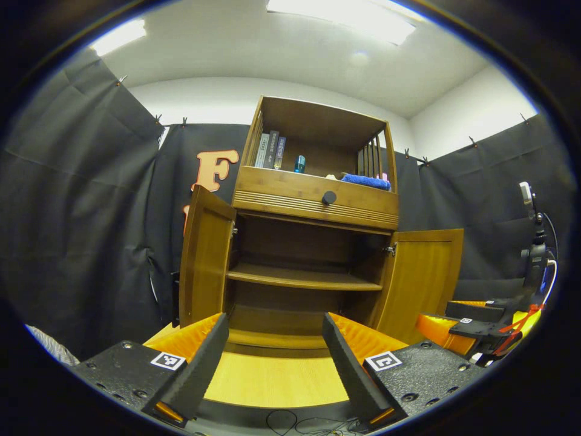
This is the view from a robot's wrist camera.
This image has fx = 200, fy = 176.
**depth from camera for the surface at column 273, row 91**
Roughly 34.7 cm.

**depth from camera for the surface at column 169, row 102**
Roughly 31.7 cm.

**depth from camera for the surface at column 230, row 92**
Roughly 33.5 cm.

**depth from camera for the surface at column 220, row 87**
Roughly 33.6 cm.

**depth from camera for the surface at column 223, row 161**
Roughly 29.0 cm.

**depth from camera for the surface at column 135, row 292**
Roughly 24.1 cm.

